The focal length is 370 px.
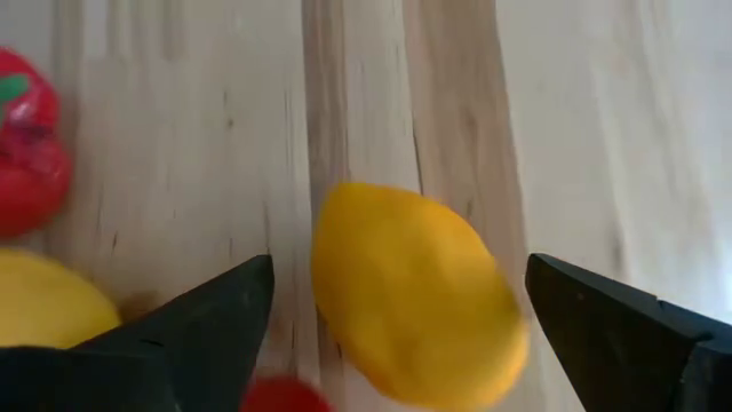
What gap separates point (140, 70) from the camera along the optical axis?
0.150 metres

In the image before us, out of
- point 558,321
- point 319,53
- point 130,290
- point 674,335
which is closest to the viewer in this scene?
point 674,335

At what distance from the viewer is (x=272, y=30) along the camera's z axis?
15.8 centimetres

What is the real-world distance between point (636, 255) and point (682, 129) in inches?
2.58

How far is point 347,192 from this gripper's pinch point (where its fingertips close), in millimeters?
30

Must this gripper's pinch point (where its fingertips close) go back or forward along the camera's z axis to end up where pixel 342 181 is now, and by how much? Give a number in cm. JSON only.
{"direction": "forward", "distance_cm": 4.2}

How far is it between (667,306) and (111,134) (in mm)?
183

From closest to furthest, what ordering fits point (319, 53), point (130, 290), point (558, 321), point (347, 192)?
point (558, 321)
point (347, 192)
point (130, 290)
point (319, 53)

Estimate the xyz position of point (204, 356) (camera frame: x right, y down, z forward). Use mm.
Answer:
(-32, 28, 70)

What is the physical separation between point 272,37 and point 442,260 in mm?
121

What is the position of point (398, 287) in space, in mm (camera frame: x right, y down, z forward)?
(7, 21, 100)

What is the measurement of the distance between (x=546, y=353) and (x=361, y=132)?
0.387 feet

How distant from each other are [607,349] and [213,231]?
5.15 inches

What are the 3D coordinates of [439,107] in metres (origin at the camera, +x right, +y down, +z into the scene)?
(0.030, -0.044, 0.161)

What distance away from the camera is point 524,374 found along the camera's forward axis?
0.147 meters

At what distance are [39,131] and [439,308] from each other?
0.138 m

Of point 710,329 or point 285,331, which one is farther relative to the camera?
point 285,331

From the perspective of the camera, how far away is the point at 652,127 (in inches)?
6.69

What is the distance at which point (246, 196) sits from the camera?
0.482ft

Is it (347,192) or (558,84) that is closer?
(347,192)

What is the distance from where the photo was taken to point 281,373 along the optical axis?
0.454 feet

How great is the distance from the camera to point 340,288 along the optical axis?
0.351ft

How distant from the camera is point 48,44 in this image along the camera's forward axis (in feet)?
0.484

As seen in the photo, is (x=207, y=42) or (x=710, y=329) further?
(x=207, y=42)

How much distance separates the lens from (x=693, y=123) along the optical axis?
0.173 m

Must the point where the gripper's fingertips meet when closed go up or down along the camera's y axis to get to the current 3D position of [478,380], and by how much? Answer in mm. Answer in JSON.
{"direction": "down", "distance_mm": 28}

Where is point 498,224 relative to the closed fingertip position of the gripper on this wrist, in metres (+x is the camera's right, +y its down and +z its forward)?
(0.043, -0.011, 0.046)
